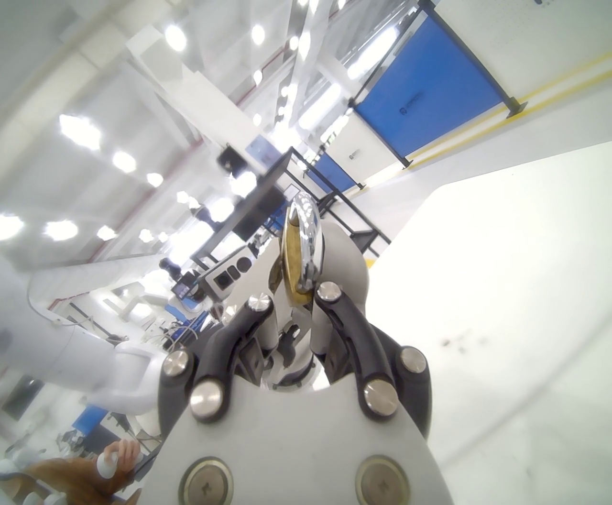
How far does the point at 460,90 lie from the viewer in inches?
77.21

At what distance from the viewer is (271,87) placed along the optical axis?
3.88 meters

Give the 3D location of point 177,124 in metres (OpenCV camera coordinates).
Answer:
(-1.704, -1.631, 3.100)

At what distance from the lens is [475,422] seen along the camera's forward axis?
0.21 meters

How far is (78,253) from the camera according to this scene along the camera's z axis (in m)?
3.42

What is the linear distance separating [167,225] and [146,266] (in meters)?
0.95

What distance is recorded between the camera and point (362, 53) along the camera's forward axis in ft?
13.01

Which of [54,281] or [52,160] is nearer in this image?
[52,160]

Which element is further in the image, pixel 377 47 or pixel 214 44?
pixel 377 47

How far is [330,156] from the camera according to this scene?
3887mm

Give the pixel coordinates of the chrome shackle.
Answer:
(306, 217)

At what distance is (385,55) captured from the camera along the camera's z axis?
2163 mm

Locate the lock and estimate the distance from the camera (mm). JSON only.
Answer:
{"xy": [291, 274], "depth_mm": 108}

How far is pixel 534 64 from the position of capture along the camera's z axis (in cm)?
144.4

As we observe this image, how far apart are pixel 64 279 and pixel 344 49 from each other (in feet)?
19.81

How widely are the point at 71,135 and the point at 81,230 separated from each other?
164.1 cm

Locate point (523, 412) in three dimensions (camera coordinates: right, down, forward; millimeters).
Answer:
(201, 153, 185)

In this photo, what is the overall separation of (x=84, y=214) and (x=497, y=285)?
165.29 inches

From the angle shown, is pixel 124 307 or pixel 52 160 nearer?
pixel 52 160
